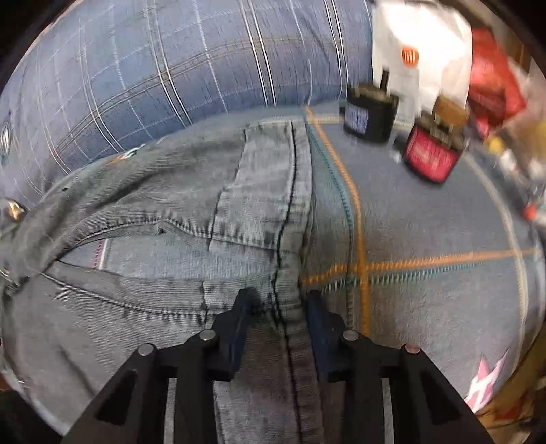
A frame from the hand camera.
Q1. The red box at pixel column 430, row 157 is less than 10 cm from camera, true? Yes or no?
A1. No.

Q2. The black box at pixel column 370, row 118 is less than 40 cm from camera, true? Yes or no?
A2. Yes.

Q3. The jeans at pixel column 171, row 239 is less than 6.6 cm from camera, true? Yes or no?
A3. No.

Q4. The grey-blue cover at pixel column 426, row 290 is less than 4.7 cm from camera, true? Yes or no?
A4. No.

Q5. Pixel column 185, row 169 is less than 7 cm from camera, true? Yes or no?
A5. No.

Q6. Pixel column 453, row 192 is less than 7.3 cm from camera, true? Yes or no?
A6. No.

